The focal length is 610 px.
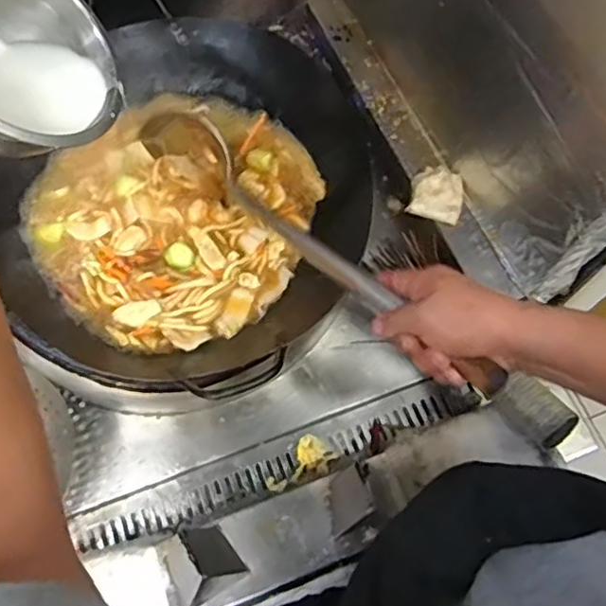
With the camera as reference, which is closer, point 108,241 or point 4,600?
point 4,600

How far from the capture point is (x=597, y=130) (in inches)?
20.74

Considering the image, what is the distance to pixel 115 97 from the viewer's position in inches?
19.83

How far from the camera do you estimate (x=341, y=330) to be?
79.0 cm

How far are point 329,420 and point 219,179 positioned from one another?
0.32 meters

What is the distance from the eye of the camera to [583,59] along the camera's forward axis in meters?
0.52

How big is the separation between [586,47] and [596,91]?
0.119ft

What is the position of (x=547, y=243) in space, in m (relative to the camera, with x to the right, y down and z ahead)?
(0.262, -0.064, 0.664)

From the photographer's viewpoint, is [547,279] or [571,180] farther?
[547,279]

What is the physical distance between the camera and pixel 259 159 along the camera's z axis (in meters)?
0.74

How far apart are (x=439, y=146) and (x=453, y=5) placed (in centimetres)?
18.9

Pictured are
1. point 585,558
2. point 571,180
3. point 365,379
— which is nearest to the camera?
point 585,558

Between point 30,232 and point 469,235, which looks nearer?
point 30,232

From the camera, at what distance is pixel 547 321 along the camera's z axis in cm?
43.5

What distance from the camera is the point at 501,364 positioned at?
471 millimetres

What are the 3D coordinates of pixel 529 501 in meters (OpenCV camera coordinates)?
(0.125, 0.109, 0.345)

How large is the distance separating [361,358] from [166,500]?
284 mm

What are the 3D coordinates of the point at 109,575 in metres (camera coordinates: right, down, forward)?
(-0.189, 0.265, 0.598)

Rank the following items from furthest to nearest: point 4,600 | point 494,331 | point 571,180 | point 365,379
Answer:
point 365,379
point 571,180
point 494,331
point 4,600

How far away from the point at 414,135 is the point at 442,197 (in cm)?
10.5

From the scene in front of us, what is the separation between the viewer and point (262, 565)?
1.979ft

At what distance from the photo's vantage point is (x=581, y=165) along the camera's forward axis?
22.12 inches

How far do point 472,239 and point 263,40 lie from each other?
348mm
